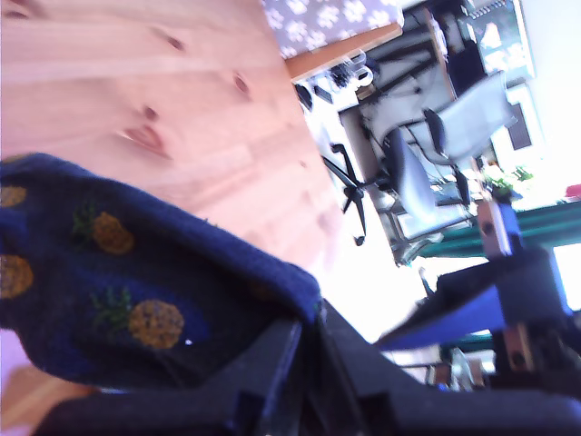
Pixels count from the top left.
measured distance the surface at column 223, row 24 to the surface at column 376, row 178 (centimeters) = 197.1
measured distance the surface at column 381, row 125 to the surface at column 441, row 292 (centimeters) = 298.9
nearer item, the surface at column 22, row 139 vs the surface at column 381, row 125 = surface at column 22, row 139
